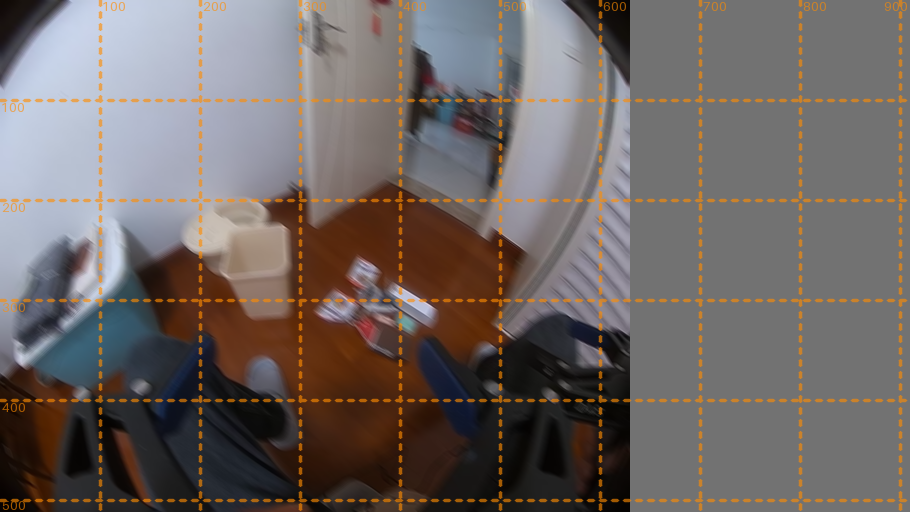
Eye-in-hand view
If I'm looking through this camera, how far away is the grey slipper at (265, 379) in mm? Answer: The camera sees the grey slipper at (265, 379) at a depth of 636mm.
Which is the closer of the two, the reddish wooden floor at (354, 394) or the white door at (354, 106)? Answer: The nearer to the camera, of the reddish wooden floor at (354, 394) and the white door at (354, 106), is the reddish wooden floor.
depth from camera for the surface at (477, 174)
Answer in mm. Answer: Measured from the camera, the surface at (477, 174) is 1925mm away.
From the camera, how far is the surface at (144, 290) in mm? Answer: The estimated depth of the surface at (144, 290) from the camera is 821mm.
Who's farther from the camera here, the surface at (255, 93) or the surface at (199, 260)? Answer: Of the pair the surface at (255, 93) and the surface at (199, 260), the one farther out is the surface at (199, 260).
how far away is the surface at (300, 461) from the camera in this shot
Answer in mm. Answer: In this image, the depth of the surface at (300, 461) is roughly 516mm.
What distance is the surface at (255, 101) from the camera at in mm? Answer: The surface at (255, 101) sits 859mm from the camera.
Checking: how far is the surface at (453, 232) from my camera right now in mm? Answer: The surface at (453, 232) sits 1224mm from the camera.
